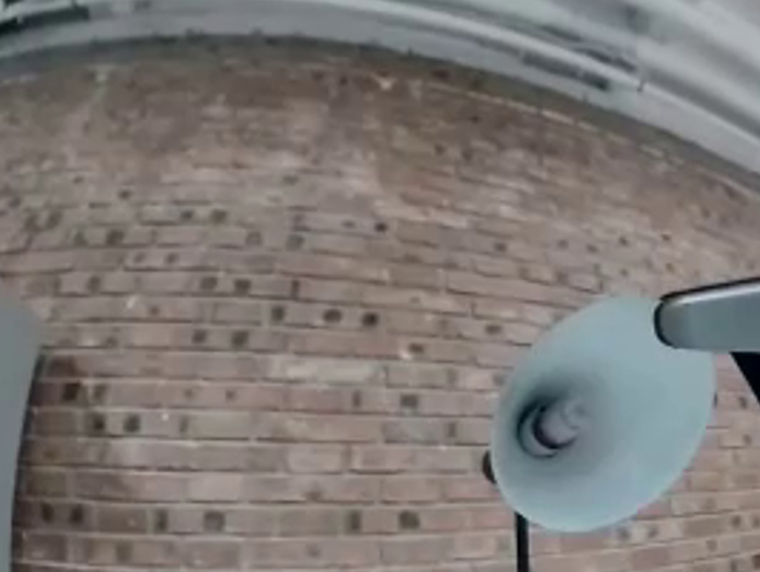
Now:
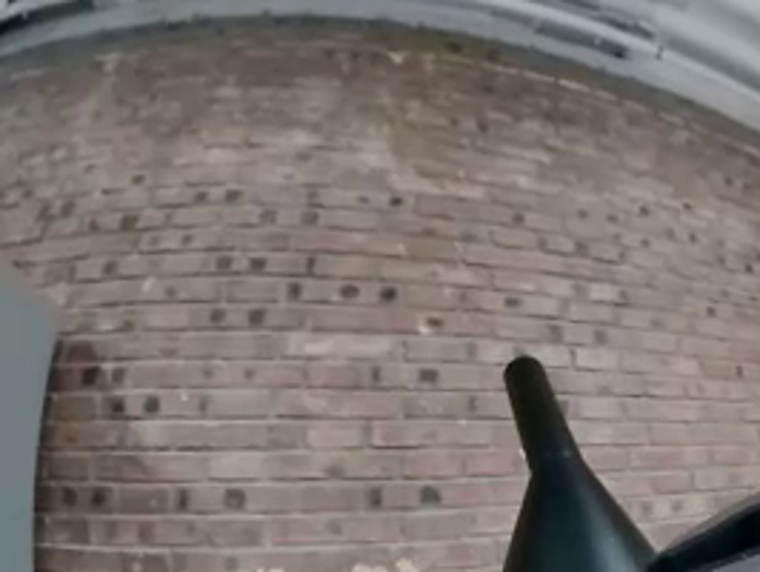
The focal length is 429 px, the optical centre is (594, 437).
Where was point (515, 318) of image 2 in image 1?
[495, 345]
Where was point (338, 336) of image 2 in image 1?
[320, 359]
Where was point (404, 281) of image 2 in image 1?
[386, 307]
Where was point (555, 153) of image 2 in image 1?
[538, 182]
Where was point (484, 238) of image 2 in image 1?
[466, 266]
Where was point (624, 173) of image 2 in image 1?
[604, 204]
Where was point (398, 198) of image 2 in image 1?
[383, 224]
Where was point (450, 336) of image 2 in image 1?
[431, 362]
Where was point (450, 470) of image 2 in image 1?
[428, 495]
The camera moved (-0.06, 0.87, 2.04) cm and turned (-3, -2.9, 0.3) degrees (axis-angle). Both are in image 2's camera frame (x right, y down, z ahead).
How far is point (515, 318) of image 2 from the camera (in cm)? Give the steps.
Same point in image 1: (495, 345)
Lens distortion: small
Without the rotation = (495, 345) rotated by (3, 2.9, -0.3) degrees = (516, 323)
Parallax in y = 323 − 318 = 5 px, too small to triangulate
Estimated depth ≈ 104.5 cm
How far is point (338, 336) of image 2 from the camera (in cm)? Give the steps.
Same point in image 1: (320, 359)
Lens distortion: too large to triangulate
Estimated depth ≈ 87.1 cm
